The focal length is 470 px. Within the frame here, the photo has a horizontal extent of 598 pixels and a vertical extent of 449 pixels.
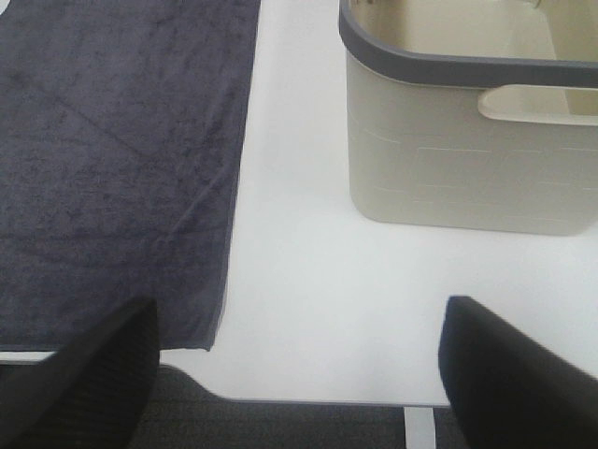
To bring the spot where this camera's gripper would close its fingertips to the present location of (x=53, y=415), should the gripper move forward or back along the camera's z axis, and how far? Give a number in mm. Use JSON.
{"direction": "back", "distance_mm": 49}

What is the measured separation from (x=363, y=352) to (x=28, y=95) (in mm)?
446

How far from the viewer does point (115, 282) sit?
407 mm

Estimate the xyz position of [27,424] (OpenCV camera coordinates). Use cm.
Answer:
(-3.7, 3.0, 6.5)

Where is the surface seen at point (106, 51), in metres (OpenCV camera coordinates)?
(-0.225, -0.182, 0.549)

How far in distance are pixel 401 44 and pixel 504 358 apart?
1.650 ft

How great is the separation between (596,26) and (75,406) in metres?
0.521

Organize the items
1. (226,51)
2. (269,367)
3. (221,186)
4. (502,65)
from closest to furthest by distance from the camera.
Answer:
(502,65) → (269,367) → (221,186) → (226,51)

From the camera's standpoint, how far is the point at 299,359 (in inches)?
14.61

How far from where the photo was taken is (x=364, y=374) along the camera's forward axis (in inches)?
14.34

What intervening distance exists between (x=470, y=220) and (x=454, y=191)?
0.182 ft

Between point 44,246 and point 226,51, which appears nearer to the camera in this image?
point 44,246

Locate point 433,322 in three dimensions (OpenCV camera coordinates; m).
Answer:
(0.109, 0.093, 0.383)

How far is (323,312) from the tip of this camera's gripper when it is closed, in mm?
275

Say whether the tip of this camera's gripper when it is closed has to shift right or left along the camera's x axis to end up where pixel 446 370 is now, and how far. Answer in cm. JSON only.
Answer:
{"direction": "right", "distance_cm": 3.6}

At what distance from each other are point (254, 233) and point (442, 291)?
171mm

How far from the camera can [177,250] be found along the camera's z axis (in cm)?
42.1

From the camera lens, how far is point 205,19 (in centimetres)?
57.2

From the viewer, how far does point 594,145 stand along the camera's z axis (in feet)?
0.932

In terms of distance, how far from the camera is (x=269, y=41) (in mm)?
549

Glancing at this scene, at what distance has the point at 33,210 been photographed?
446 millimetres

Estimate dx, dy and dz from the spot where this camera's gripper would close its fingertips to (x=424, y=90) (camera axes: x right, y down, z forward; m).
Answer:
(0.068, -0.096, 0.136)

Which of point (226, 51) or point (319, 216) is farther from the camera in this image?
point (226, 51)

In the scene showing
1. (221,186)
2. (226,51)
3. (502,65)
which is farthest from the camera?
(226,51)

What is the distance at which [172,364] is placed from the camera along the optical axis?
14.71 inches

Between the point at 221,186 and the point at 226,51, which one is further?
the point at 226,51

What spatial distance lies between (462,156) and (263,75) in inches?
11.20
